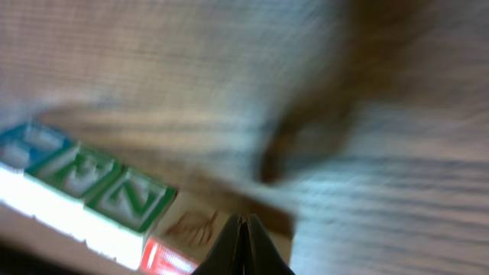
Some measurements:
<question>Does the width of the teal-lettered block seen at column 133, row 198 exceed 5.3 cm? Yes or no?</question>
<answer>no</answer>
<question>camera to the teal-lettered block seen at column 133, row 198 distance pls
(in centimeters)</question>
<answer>11.5 cm</answer>
